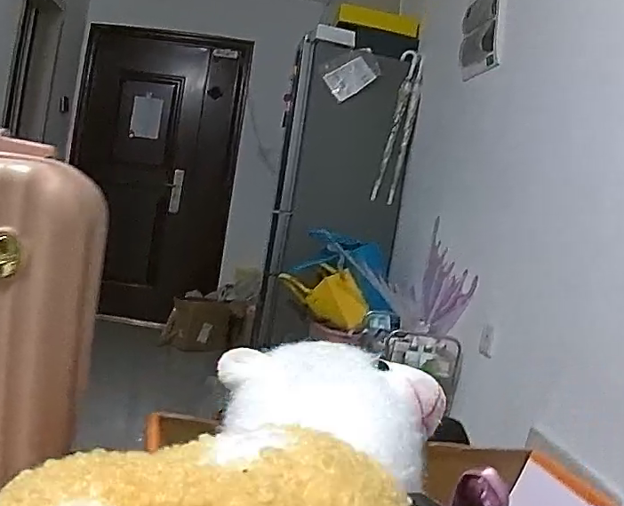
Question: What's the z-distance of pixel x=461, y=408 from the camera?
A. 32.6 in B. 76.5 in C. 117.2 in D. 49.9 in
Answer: B.

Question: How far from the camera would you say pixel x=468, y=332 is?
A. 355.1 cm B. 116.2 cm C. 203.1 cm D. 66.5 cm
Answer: C.

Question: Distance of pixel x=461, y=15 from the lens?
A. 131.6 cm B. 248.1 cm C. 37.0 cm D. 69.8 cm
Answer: B.

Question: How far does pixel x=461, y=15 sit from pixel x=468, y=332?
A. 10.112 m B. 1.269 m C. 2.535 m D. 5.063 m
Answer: B.

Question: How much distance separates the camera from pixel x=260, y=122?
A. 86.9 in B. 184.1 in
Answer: B.

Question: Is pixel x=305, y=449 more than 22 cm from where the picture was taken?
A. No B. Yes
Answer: A.

